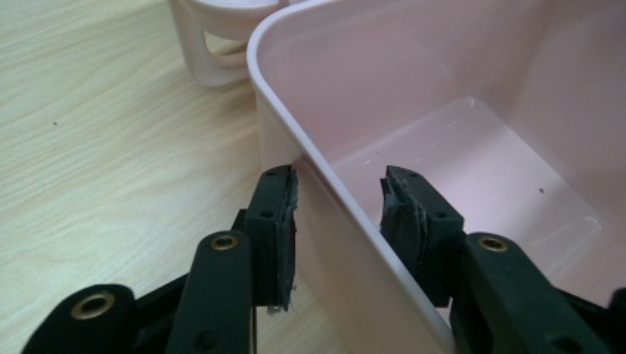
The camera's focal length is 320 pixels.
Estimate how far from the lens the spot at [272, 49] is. 0.138 metres
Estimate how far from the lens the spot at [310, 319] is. 0.181 metres
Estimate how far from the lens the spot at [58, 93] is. 0.232 metres
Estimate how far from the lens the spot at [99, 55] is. 0.253 metres
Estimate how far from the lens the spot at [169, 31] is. 0.273 metres
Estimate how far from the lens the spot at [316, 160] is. 0.089 metres
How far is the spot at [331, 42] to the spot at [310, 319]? 0.152 metres
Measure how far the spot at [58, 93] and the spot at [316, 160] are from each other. 0.242 metres
